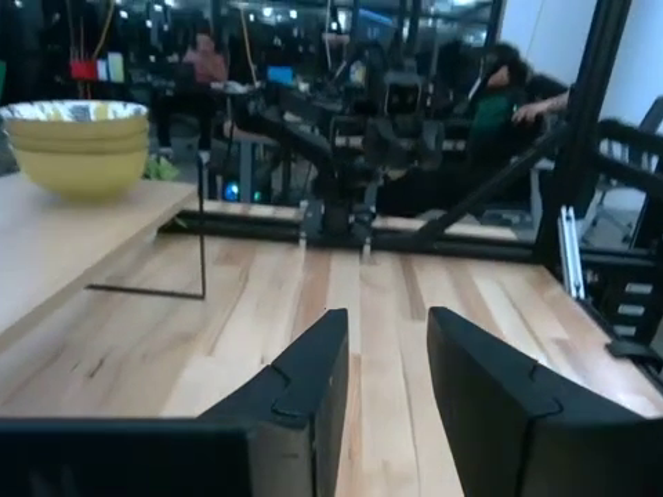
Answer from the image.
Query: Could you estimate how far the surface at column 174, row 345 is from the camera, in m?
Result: Around 0.489 metres.
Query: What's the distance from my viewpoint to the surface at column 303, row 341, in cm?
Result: Around 8.4 centimetres.
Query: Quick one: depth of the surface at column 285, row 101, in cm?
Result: Around 76.7 centimetres.
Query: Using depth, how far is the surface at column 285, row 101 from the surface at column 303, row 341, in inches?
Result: Around 29.0 inches.
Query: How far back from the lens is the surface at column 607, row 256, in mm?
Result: Around 782 millimetres.
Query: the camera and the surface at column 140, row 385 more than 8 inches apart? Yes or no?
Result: Yes.
